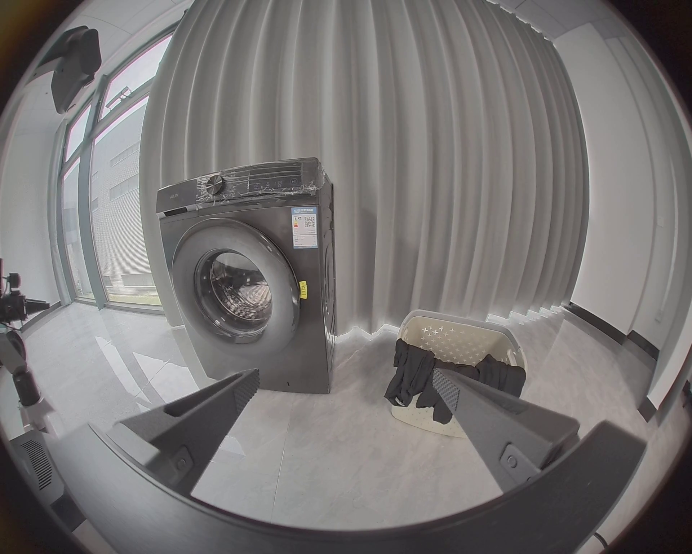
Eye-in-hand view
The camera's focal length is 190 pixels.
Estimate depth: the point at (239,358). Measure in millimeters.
Approx. 629 millimeters
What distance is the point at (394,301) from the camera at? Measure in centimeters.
Approx. 110 centimeters
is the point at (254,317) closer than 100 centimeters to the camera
Yes
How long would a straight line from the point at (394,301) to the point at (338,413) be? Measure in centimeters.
Approx. 69 centimeters
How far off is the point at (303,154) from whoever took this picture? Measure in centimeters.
Approx. 81 centimeters
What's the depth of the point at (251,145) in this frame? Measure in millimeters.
Approx. 766 millimeters
